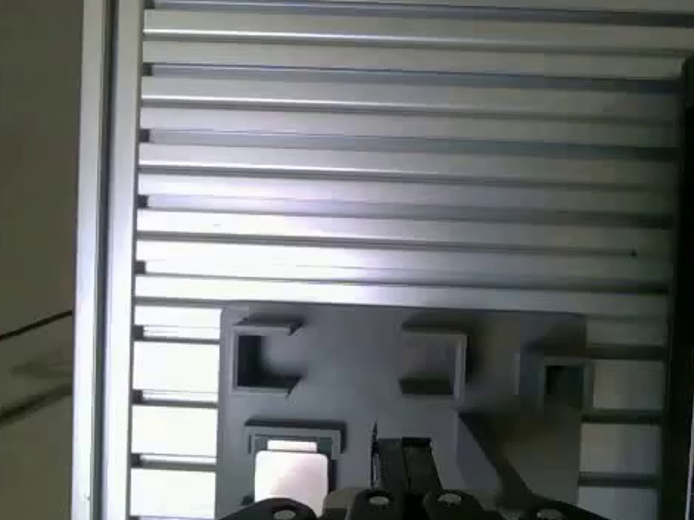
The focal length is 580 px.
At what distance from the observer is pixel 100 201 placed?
0.357m

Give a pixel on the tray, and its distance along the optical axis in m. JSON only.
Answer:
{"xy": [355, 351], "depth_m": 0.345}

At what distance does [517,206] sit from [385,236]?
3.20 inches

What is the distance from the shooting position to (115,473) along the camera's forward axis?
1.168 feet

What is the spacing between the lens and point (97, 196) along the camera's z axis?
1.164ft

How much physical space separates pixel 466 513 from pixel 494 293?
25.1 cm

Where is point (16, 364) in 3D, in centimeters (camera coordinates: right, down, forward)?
(-69.2, 21.9, 121.4)

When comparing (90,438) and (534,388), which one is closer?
(534,388)

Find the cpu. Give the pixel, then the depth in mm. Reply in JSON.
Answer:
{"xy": [289, 476], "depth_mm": 330}

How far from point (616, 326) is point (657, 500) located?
109 mm

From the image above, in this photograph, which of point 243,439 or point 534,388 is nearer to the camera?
point 534,388

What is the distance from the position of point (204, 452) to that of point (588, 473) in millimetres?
236

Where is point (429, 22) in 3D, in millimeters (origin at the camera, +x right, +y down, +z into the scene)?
(49, -141, 351)

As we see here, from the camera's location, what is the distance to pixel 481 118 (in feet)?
1.146

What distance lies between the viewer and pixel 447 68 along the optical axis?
35.0cm

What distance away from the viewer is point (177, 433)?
13.98 inches

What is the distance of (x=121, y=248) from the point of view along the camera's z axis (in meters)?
0.356

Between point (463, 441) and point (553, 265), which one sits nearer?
point (463, 441)

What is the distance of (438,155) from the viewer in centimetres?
35.0
